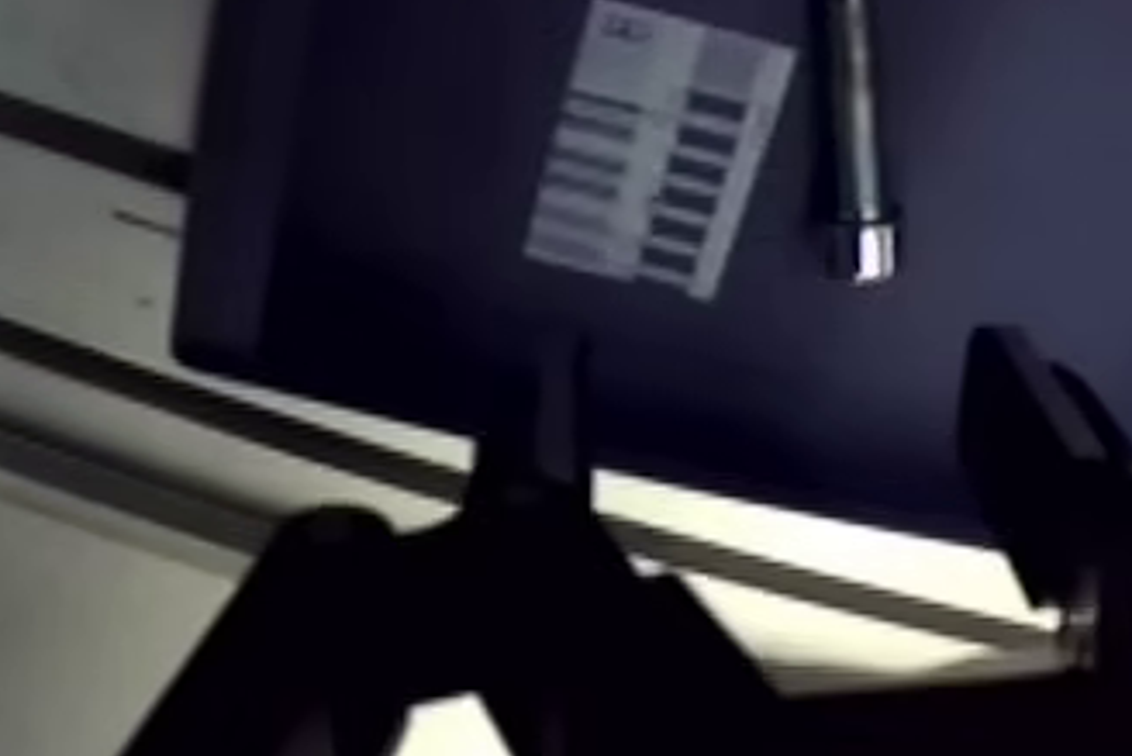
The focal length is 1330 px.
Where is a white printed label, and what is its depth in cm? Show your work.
Location: (650, 146)
Endpoints: (558, 125), (758, 178)
Apparent size = √((758 - 558)² + (178 - 125)²) = 207 px
Real size ≈ 3.6 cm
Depth = focal length × real size / apparent size = 1330 × 3.6 / 207 = 23.1 cm
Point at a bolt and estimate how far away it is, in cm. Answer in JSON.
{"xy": [850, 129], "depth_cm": 21.7}
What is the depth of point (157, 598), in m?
0.279
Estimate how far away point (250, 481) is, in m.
0.278
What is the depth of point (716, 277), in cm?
24.1
